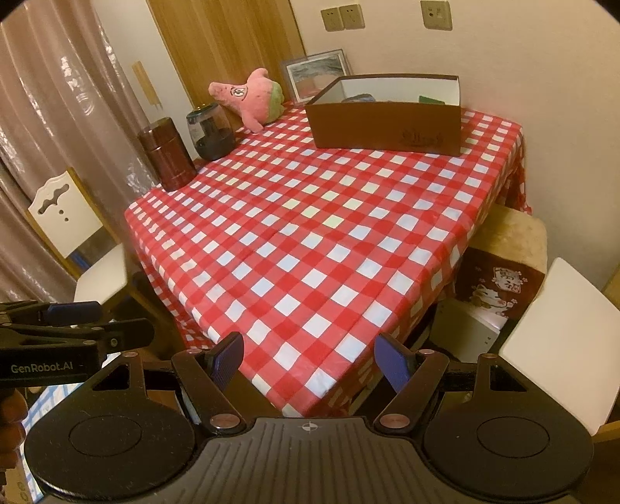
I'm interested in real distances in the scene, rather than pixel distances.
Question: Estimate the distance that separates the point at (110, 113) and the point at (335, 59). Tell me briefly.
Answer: Around 119.6 cm.

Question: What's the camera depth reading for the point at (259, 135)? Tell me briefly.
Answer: The point at (259, 135) sits about 81.6 cm away.

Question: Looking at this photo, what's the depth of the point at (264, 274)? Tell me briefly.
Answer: Maybe 43.6 cm.

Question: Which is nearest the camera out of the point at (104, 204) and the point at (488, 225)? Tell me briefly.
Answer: Closer: the point at (488, 225)

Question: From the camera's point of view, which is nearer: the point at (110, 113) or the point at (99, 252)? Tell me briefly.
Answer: The closer one is the point at (110, 113).

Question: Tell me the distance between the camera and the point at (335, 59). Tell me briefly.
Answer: Depth: 79.0 cm.

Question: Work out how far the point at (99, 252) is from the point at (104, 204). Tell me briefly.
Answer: The distance is about 28.5 cm.

